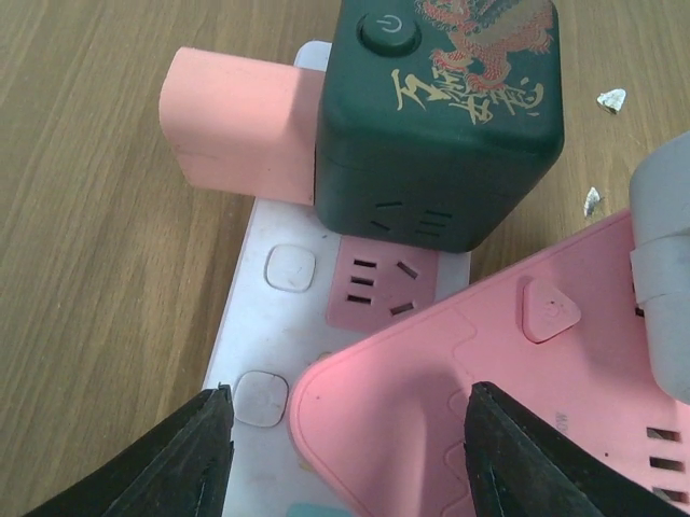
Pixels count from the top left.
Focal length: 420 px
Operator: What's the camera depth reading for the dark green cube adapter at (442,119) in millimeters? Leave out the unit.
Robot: 92
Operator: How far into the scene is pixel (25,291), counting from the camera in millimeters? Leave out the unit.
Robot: 163
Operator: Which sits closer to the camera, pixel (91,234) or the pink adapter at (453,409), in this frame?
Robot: pink adapter at (453,409)
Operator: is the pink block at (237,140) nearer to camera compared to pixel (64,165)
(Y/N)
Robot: Y
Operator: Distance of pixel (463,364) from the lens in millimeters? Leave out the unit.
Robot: 102
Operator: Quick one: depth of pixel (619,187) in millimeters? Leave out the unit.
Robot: 194
